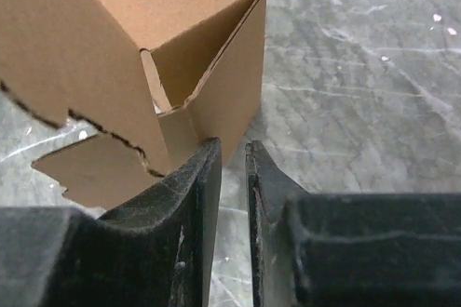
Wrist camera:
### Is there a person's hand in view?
No, there isn't.

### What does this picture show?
A brown box with its flaps open sits on a grey marbled surface, with the dark jaws of a gripper in front.

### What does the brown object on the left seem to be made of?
It seems to be made of cardboard.

### to reach the box at x=101, y=4 do the jaws go right?
No.

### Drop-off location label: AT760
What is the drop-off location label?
AT760

